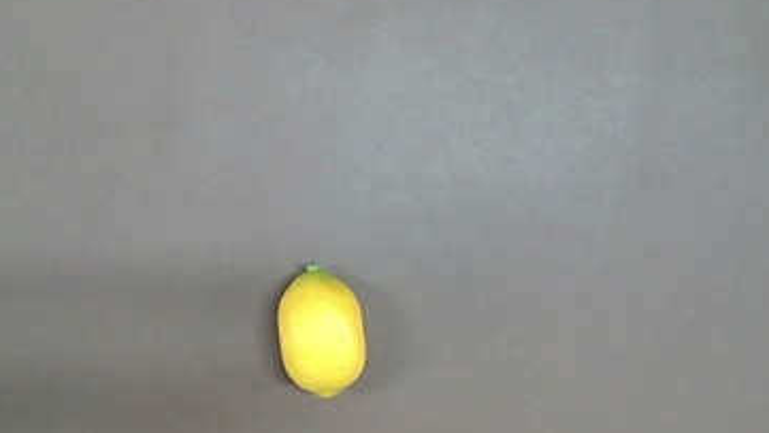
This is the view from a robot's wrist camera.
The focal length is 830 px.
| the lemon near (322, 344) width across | 5 cm |
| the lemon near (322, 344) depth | 55 cm |
